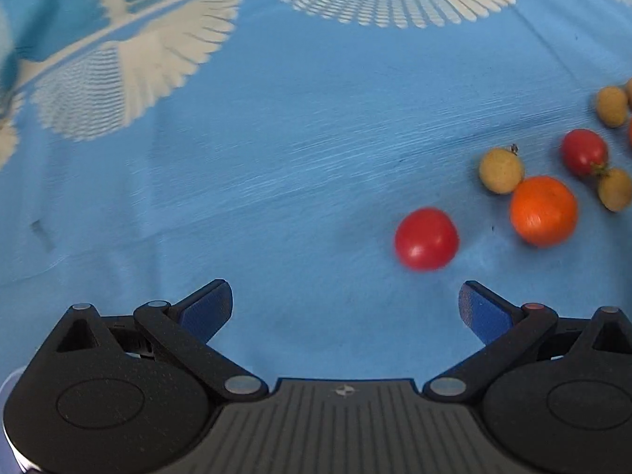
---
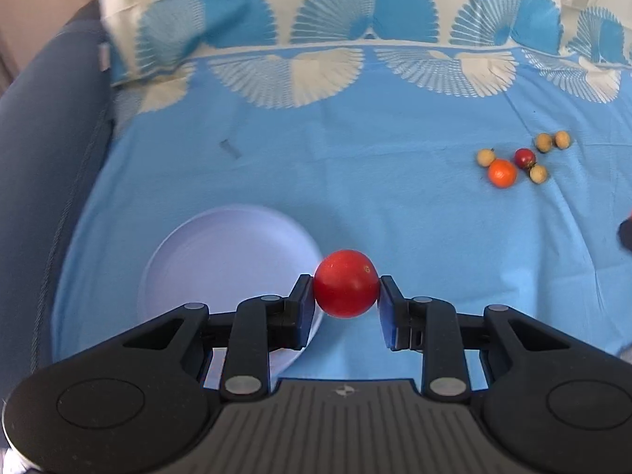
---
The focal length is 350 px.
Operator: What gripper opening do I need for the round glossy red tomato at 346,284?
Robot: A grasp on the round glossy red tomato at 346,284 requires a jaw opening of about 0.027 meters.
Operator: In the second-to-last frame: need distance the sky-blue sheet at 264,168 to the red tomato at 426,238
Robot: The actual distance between the sky-blue sheet at 264,168 and the red tomato at 426,238 is close to 0.106 meters.
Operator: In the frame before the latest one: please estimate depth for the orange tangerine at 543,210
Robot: Looking through the camera, the orange tangerine at 543,210 is about 0.152 meters away.
